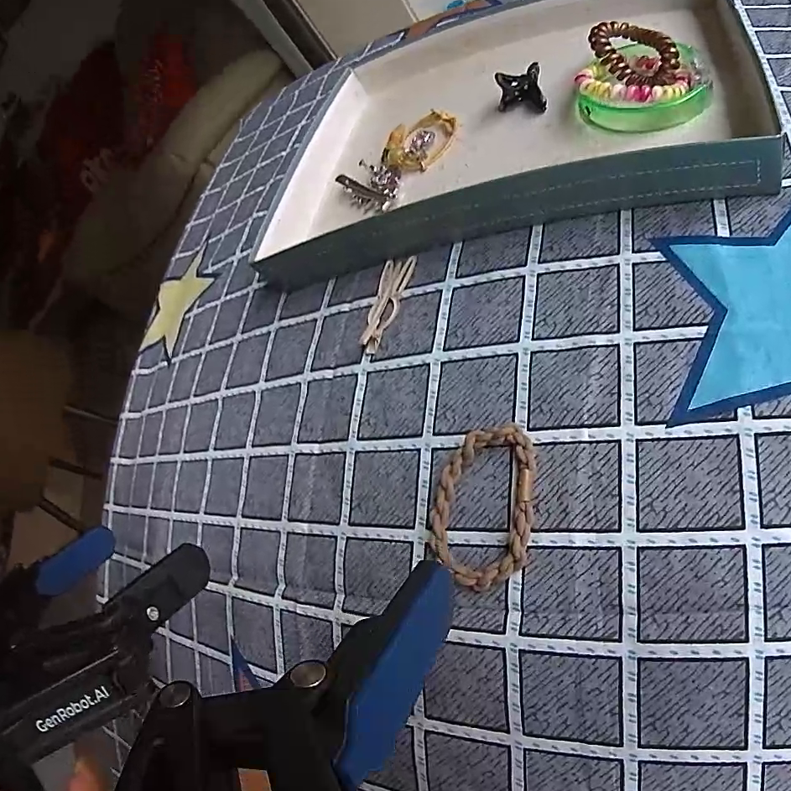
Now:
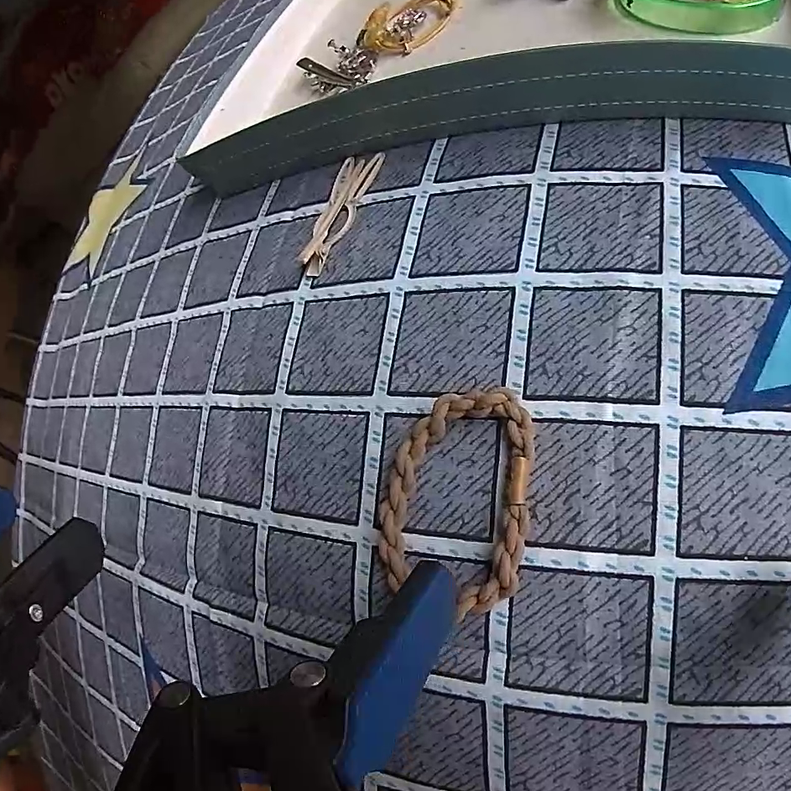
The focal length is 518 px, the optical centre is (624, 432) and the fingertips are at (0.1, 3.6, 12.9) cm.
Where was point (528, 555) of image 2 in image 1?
[533, 538]
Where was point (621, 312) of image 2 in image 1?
[592, 363]
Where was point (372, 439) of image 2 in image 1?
[423, 467]
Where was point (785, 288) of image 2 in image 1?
[709, 331]
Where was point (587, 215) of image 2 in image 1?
[566, 295]
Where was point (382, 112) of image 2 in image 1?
[412, 226]
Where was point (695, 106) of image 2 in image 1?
[640, 198]
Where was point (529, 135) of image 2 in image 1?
[521, 235]
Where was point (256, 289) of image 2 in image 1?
[326, 364]
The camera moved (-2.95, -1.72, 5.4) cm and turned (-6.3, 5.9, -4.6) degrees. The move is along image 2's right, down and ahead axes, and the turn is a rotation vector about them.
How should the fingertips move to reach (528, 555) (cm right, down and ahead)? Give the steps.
Same point in image 1: (533, 538)
Lens distortion: small
Corrected for the turn = (533, 538) rotated by (6.3, -5.9, 4.6) degrees = (473, 472)
Disparity in y = 472 − 555 = -83 px
Pixels from centre = 472 − 432 = 40 px
Depth = (focal length × move down − pixels from centre × move ahead) / disparity = (518 × (-1.72) − 40 × 5.4) / (-83) = (-890.96 − 216) / (-83) = -1106.96 / (-83) = 13.3 cm
Right of the camera ≈ -2.6 cm
Down from the camera ≈ 3.3 cm
From the fingertips = (right, down, depth) − fingertips = (-2.6, 3.3, 13.3) − (0.1, 3.6, 12.9) = (-2.7, -0.3, 0.4) cm
Is that point where the fingertips would close? maybe
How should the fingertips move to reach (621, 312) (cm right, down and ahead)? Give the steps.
Same point in image 1: (592, 363)
Lens distortion: small
Corrected for the turn = (592, 363) rotated by (6.3, -5.9, 4.6) degrees = (545, 298)
Disparity in x = 545 − 621 = -76 px
Pixels from centre = 545 − 624 = -79 px
Depth = (focal length × move right − pixels from centre × move ahead) / disparity = (518 × (-2.95) − (-79) × 5.4) / (-76) = (-1528.1 − (-426.6)) / (-76) = -1101.5 / (-76) = 14.5 cm
Right of the camera = (x − centre x) × depth / focal length = (621 − 624) × 14.5 / 518 = -0.1 cm
Down from the camera = (y − centre y) × depth / focal length = (312 − 432) × 14.5 / 518 = -3.4 cm
From the fingertips = (right, down, depth) − fingertips = (-0.1, -3.4, 14.5) − (0.1, 3.6, 12.9) = (-0.2, -7.0, 1.6) cm
Is that point where the fingertips would close? no
